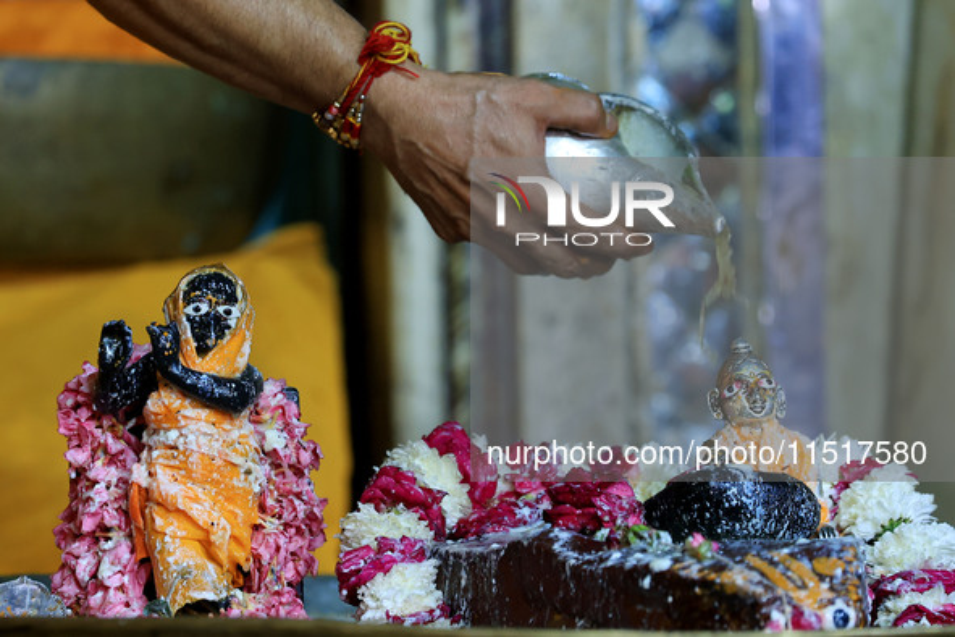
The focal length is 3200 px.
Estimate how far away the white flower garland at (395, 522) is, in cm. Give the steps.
Endpoints: (418, 439), (387, 621)
True size ≈ 8.3 cm
Apparent size = √((418 - 387)² + (621 - 439)²) = 185 px
Distance = focal length × true size / apparent size = 3200 × 8.3 / 185 = 143.6 cm
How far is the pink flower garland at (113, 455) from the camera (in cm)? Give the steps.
Endpoints: (53, 532), (324, 530)
True size ≈ 12.2 cm
Apparent size = √((324 - 53)² + (532 - 530)²) = 271 px
Distance = focal length × true size / apparent size = 3200 × 12.2 / 271 = 144.1 cm
